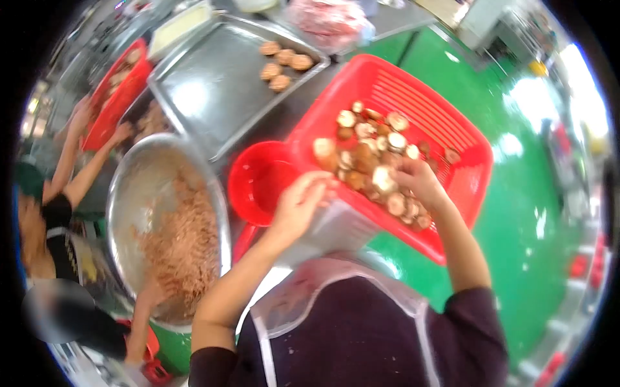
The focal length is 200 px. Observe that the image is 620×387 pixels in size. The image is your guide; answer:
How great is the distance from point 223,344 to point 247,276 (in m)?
0.11

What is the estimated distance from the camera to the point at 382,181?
34.3cm

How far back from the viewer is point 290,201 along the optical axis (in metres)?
0.28

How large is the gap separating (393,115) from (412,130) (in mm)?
74

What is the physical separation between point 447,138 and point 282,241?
0.56 m

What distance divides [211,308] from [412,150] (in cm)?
58.8

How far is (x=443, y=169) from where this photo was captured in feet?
1.75

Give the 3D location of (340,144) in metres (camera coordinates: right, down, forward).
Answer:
(0.068, -0.154, 0.513)

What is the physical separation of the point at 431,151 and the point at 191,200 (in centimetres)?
75.4

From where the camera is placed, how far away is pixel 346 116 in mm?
502

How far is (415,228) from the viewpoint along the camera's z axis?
470 mm

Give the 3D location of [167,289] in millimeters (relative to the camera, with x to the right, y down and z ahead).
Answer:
(-406, 241, 394)

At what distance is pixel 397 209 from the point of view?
47.6 centimetres

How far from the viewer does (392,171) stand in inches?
13.28

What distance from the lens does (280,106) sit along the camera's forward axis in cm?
52.7

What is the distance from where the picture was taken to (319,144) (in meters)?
0.45

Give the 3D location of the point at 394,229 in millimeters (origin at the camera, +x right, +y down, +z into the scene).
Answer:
(167, 57, 393)

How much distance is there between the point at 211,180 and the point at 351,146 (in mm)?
361
